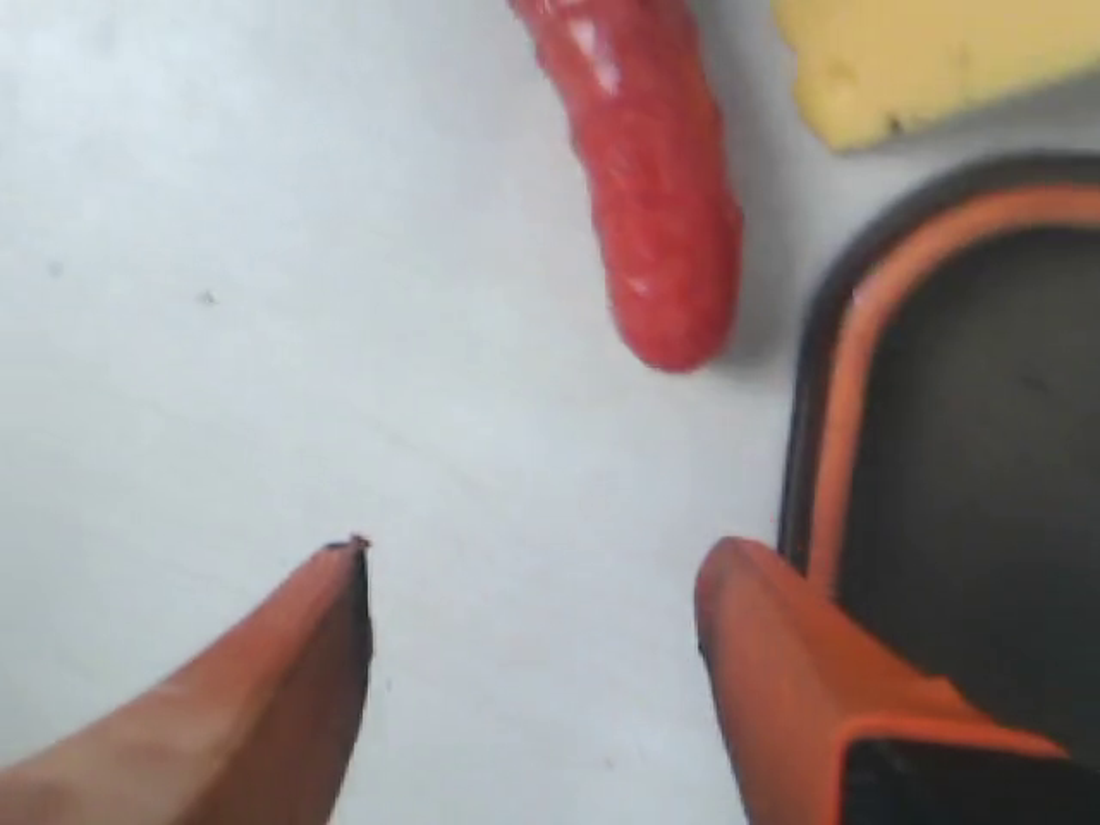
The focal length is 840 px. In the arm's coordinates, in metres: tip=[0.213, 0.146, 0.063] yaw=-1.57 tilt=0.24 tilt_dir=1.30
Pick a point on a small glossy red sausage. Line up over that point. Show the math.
Small glossy red sausage: at (647, 191)
Going straight down, the gripper lands at: (616, 420)
Offset right in the picture ≈ 0.007 m
Offset up in the picture ≈ 0.053 m
Picture right, in the arm's axes = (cos(yaw), sin(yaw)) = (cos(-1.57), sin(-1.57)) = (0.001, -1.000)
Picture up, in the arm's axes = (-sin(yaw), cos(yaw)) = (1.000, 0.001)
Move = offset right × picture right + offset up × picture up = 0.007 × (0.001, -1.000) + 0.053 × (1.000, 0.001) = (0.053, -0.007) m
New position = tip + move = (0.213, 0.146) + (0.053, -0.007) = (0.266, 0.139) m
Length of the move = √(0.053² + (-0.007)²) = 0.053 m
Lined up before moving (within 0.02 m)? 0.053 ≥ 0.02, so no
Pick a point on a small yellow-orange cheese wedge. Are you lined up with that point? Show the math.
Small yellow-orange cheese wedge: at (911, 61)
Going straight down, the gripper lands at: (616, 420)
Offset right in the picture ≈ 0.050 m
Offset up in the picture ≈ 0.076 m
Picture right, in the arm's axes = (cos(yaw), sin(yaw)) = (cos(-1.57), sin(-1.57)) = (0.001, -1.000)
Picture up, in the arm's axes = (-sin(yaw), cos(yaw)) = (1.000, 0.001)
Move = offset right × picture right + offset up × picture up = 0.050 × (0.001, -1.000) + 0.076 × (1.000, 0.001) = (0.076, -0.050) m
New position = tip + move = (0.213, 0.146) + (0.076, -0.050) = (0.289, 0.096) m
Length of the move = √(0.076² + (-0.050)²) = 0.091 m
Lined up (within 0.02 m)? 0.091 ≥ 0.02, so no
